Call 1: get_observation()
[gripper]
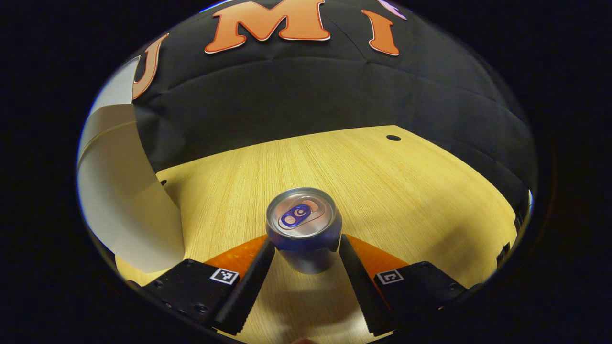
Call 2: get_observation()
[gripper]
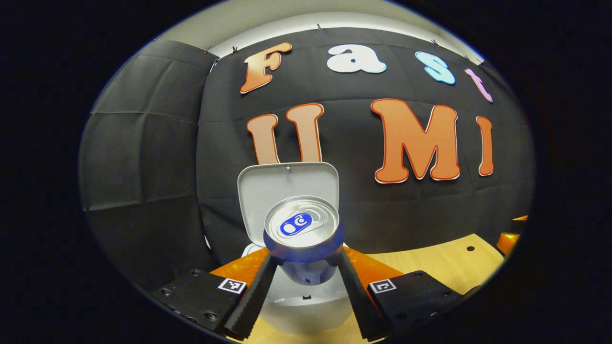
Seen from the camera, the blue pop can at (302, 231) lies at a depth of 10 cm.
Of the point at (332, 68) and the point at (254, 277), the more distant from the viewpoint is the point at (332, 68).
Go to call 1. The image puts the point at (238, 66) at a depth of 32 cm.
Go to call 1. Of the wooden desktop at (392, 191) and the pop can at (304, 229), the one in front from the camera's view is the pop can.
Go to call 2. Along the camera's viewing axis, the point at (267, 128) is 62 cm out.
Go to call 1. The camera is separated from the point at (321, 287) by 14 cm.
